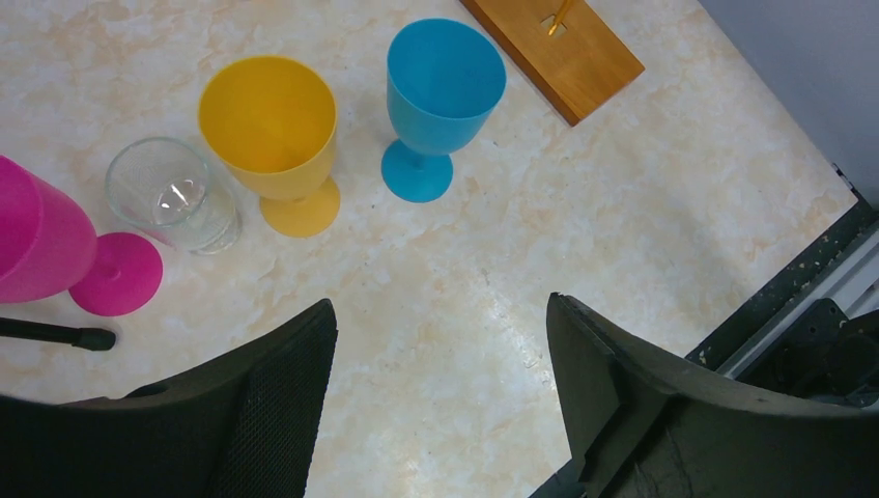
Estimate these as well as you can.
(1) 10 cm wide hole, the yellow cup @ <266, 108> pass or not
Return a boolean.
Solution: true
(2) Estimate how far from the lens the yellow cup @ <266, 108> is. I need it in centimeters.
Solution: 32.3
